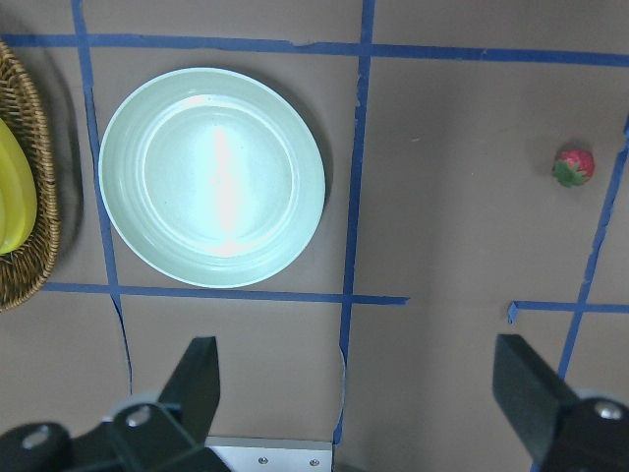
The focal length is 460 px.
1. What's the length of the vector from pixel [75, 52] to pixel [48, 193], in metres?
The Euclidean distance from pixel [75, 52] to pixel [48, 193] measures 0.121m.
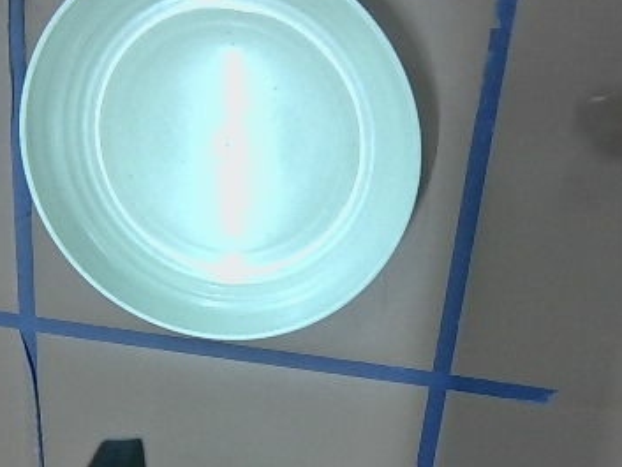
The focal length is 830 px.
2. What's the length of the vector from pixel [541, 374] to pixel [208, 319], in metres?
The Euclidean distance from pixel [541, 374] to pixel [208, 319] measures 0.182m.
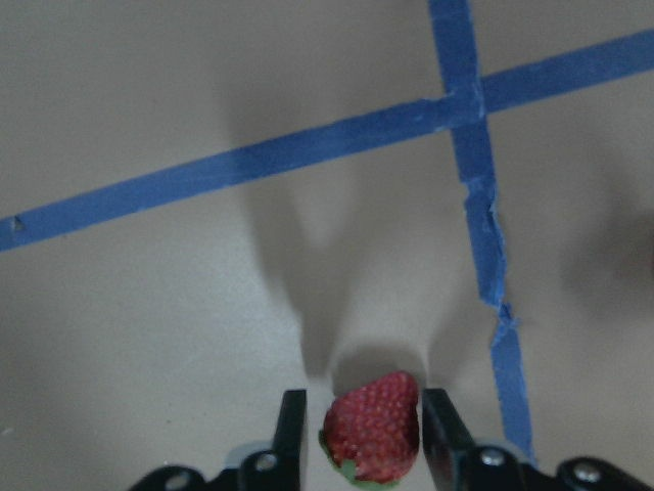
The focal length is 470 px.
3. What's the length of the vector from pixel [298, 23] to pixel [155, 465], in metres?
The Euclidean distance from pixel [298, 23] to pixel [155, 465] measures 0.166m.
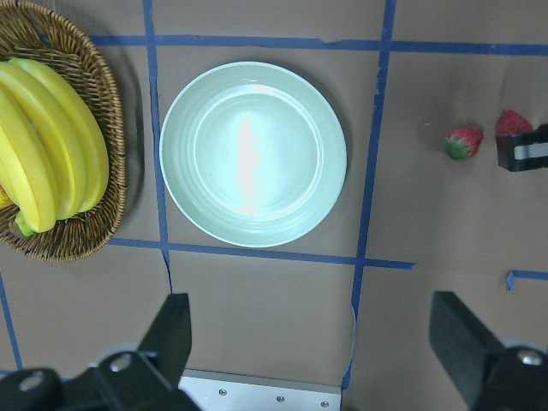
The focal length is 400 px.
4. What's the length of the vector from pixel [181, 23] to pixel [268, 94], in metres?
The Euclidean distance from pixel [181, 23] to pixel [268, 94] measures 0.113m.
